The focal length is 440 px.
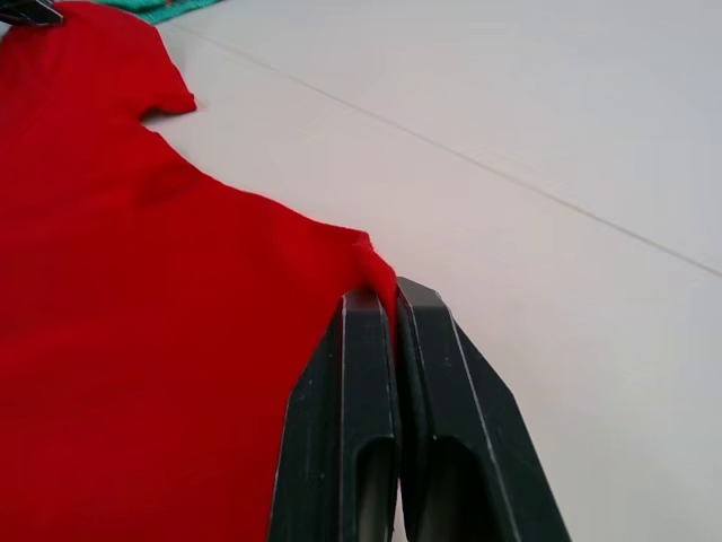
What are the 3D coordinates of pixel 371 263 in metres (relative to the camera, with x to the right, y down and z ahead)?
(0.002, -0.001, 0.093)

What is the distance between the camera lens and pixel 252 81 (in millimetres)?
346

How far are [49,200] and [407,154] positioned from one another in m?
0.19

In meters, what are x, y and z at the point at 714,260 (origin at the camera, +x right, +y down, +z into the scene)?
(0.146, -0.003, 0.179)

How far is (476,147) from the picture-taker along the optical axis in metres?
0.25

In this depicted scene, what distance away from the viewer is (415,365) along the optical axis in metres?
0.06

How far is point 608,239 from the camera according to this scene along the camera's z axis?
0.632 ft

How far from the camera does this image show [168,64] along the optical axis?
0.33m

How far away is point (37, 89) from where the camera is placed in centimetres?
29.7

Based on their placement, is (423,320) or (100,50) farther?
(100,50)

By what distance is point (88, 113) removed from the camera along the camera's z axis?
28.2 cm

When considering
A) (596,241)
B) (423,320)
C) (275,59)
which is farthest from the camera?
(275,59)

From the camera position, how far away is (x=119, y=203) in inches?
8.88

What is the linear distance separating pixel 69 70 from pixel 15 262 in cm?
18.0

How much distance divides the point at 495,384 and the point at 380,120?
245 mm

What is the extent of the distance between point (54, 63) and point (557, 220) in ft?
1.16

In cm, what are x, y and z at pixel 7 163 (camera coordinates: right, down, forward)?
(-20.6, -6.1, 25.3)

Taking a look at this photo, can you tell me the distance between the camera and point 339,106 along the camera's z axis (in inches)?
11.82

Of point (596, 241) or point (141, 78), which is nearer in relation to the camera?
point (596, 241)

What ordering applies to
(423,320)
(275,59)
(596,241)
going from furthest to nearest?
(275,59) → (596,241) → (423,320)

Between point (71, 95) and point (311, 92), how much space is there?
162 mm

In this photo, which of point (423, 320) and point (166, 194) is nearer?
point (423, 320)
